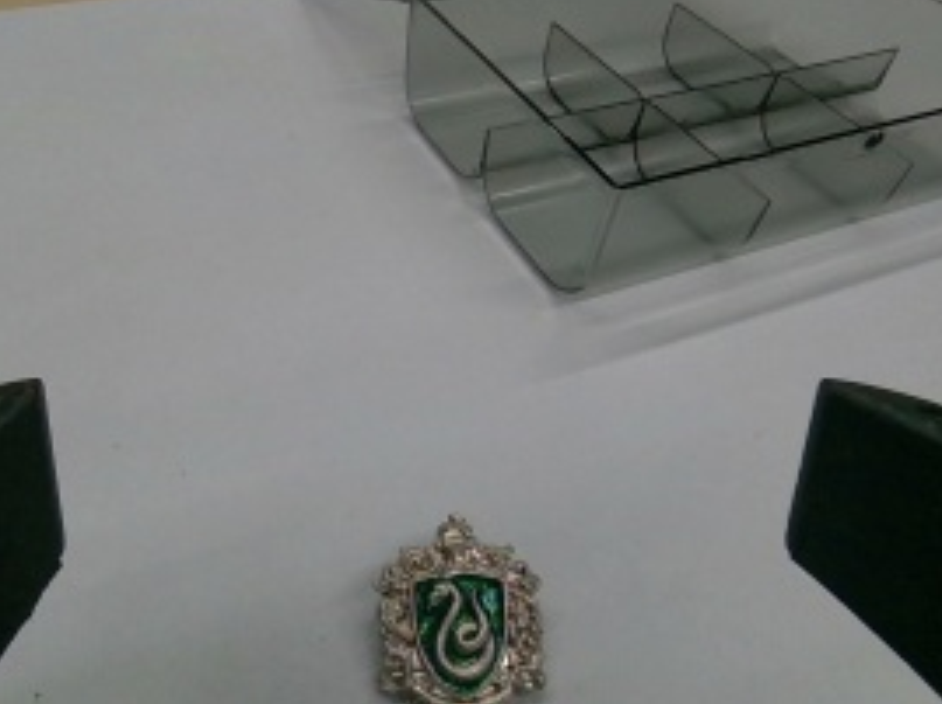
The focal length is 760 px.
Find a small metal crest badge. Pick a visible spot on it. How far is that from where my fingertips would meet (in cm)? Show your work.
Where the fingertips would meet: pixel (443, 443), depth ≈ 11.2 cm
Small metal crest badge: pixel (460, 611), depth ≈ 15.3 cm
Ahead = object depth − fingertip depth = 15.3 − 11.2 = 4.1 cm
Right of the fingertips ≈ 0.7 cm
Down from the fingertips ≈ 3.6 cm
Total distance = √(ahead² + right² + down²) = √(4.1² + 0.7² + 3.6²) = 5.5 cm
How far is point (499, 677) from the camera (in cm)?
15.0
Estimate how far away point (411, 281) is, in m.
0.230
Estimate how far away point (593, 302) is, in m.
0.228
